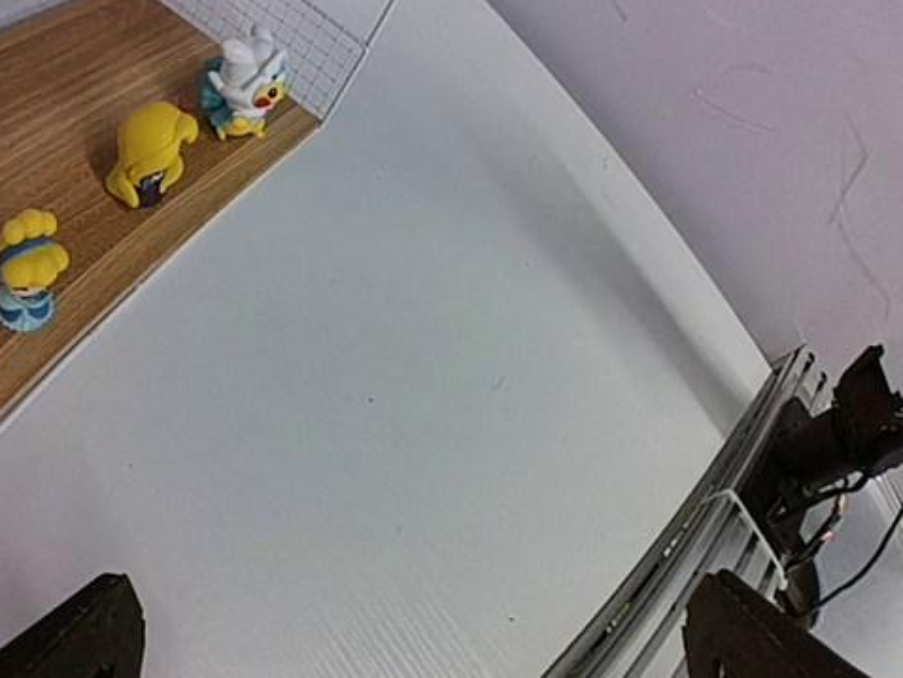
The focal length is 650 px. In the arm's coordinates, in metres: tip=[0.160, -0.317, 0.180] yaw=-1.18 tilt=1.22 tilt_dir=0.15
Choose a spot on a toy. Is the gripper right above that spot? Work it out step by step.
Toy: pixel (155, 131)
Where the gripper would land: (170, 675)
Gap right in the image ≈ -0.072 m
Gap up in the image ≈ 0.214 m
Image right, in the arm's axes = (cos(yaw), sin(yaw)) = (cos(-1.18), sin(-1.18)) = (0.381, -0.925)
Image up, in the arm's axes = (-sin(yaw), cos(yaw)) = (0.925, 0.381)
Move = gap right * image right + gap up * image up = -0.072 * (0.381, -0.925) + 0.214 * (0.925, 0.381) = (0.171, 0.148) m
Goal = tip + move = (0.160, -0.317) + (0.171, 0.148) = (0.331, -0.169) m
Distance to move = sqrt(0.171^2 + 0.148^2) = 0.226 m
Lined up (within 0.02 m)? 0.226 >= 0.02, so no
